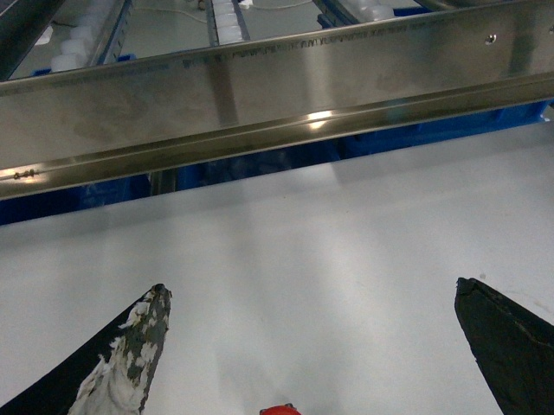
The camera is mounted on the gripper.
**Question:** What's the camera depth reading for pixel column 105, row 257?
**Answer:** 35.0 centimeters

**Question:** What's the length of the vector from pixel column 105, row 257 to pixel column 339, row 47?
**Answer:** 29.0 centimeters

**Question:** More than 20 centimeters between the camera and pixel column 339, row 47?
**Answer:** yes

**Question:** Judging from the image, how far is pixel column 456, row 32 from pixel column 206, row 326?
**Answer:** 31.4 centimeters

**Question:** Depth ordering question: pixel column 91, row 252 in front of pixel column 456, row 32 relative to the camera?
**Answer:** no

